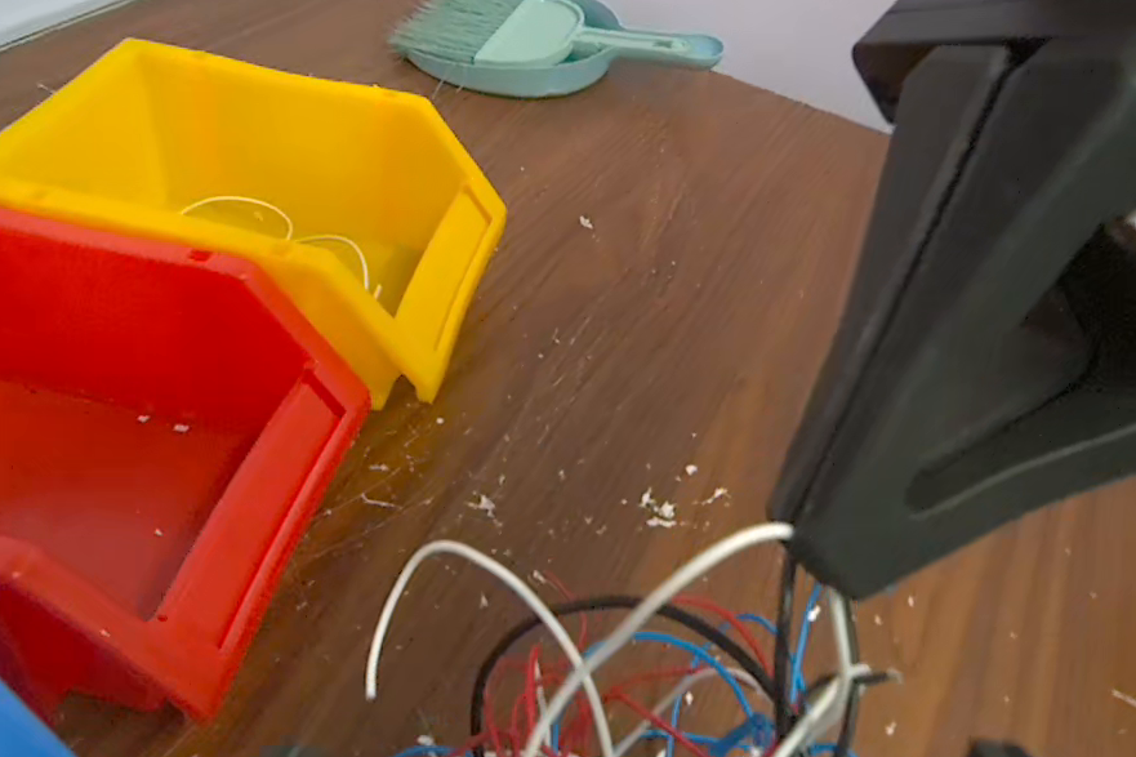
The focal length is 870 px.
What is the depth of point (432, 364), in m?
0.340
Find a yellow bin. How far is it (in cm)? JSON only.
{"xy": [325, 179], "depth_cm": 41.6}
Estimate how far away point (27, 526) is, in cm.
29.9
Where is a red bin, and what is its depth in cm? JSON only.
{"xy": [23, 415], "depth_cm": 33.1}
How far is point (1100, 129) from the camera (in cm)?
11.5
